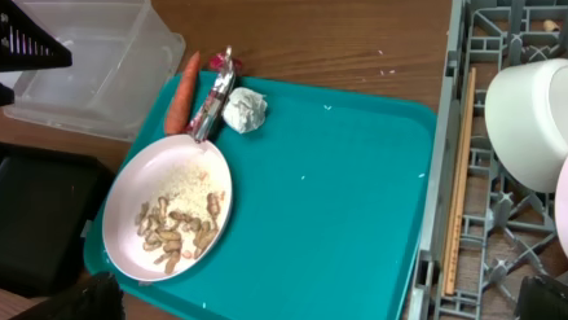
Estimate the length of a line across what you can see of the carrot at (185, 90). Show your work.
True size ≈ 12.2 cm
Edges: (172, 133), (198, 54)
Size in the image = √((198 - 172)² + (133 - 54)²) = 83 px
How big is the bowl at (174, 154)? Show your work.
True size ≈ 18.3 cm
Edges: (144, 280), (191, 137)
Size in the image = √((191 - 144)² + (280 - 137)²) = 151 px
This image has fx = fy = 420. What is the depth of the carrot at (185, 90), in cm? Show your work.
Depth = focal length · true size / size in the image = 420 · 12.2 / 83 = 61.7 cm
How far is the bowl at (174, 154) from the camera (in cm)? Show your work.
Depth = focal length · true size / size in the image = 420 · 18.3 / 151 = 50.9 cm
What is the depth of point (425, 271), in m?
0.349
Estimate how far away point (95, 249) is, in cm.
53.6
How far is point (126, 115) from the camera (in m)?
0.572
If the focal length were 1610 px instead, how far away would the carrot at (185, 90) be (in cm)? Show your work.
Depth = focal length · true size / size in the image = 1610 · 12.2 / 83 = 236.7 cm
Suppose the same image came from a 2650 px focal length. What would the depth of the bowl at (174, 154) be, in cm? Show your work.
Depth = focal length · true size / size in the image = 2650 · 18.3 / 151 = 321.2 cm
